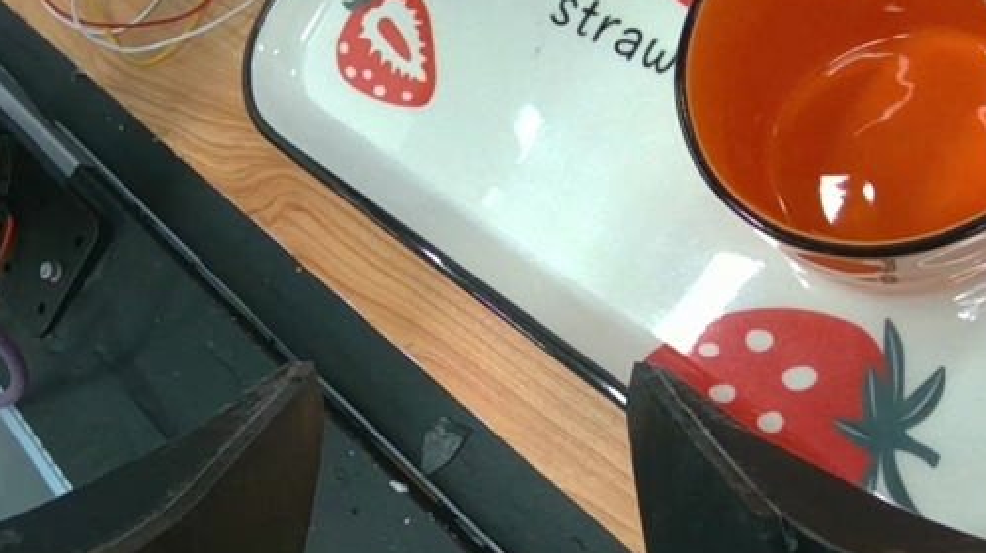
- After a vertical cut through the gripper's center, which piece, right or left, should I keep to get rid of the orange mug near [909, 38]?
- left
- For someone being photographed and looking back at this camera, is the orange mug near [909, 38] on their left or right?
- left
